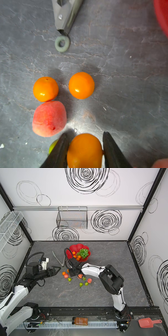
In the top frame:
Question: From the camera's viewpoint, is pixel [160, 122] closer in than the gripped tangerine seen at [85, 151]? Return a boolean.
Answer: False

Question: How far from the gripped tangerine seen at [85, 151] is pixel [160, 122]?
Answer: ~0.098 metres

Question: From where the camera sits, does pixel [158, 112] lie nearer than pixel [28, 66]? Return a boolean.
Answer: True

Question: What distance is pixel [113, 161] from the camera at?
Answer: ~0.062 metres

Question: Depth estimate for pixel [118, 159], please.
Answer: ~0.060 metres

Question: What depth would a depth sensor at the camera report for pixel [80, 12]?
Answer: ~0.139 metres

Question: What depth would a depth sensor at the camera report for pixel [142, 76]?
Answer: ~0.117 metres

